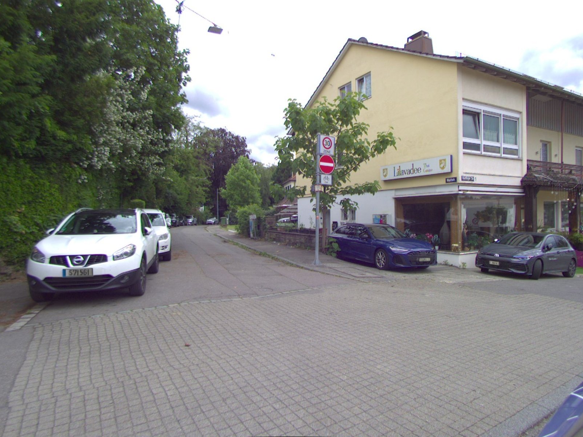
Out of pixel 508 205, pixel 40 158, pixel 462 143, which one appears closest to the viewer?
pixel 40 158

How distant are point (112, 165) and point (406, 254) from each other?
974 centimetres

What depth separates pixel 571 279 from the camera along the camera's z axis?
11.3 m

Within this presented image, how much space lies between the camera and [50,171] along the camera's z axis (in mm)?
9099

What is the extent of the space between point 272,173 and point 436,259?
6318cm

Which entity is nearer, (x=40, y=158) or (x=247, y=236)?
(x=40, y=158)

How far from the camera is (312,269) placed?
10.4 m

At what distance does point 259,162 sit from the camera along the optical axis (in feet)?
205

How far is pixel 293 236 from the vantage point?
16.5 m

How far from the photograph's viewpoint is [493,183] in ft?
45.6

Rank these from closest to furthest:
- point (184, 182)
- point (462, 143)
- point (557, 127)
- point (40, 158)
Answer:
point (40, 158), point (462, 143), point (557, 127), point (184, 182)

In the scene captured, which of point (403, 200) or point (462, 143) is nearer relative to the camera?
point (462, 143)

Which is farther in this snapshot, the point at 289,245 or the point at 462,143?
the point at 289,245

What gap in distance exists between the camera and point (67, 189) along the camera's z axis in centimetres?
980

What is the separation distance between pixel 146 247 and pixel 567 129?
73.5 feet

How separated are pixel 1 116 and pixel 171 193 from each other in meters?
32.6

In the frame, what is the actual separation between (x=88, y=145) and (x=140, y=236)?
15.2ft

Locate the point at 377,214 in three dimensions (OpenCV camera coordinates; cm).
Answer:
(384, -16, 1610)

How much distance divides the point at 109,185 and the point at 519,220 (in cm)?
1619

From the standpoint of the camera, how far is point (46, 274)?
225 inches

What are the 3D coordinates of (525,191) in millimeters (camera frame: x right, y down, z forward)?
(9652, -1078, 14870)

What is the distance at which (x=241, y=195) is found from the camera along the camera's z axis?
45.2 meters

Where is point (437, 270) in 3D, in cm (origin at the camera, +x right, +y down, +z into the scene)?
(483, 163, 1195)
